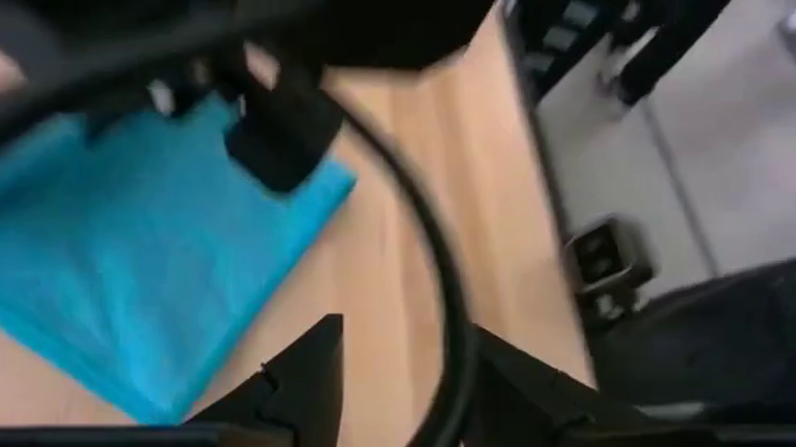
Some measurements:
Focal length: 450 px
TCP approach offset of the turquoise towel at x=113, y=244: 0.124 m
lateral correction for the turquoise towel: Left
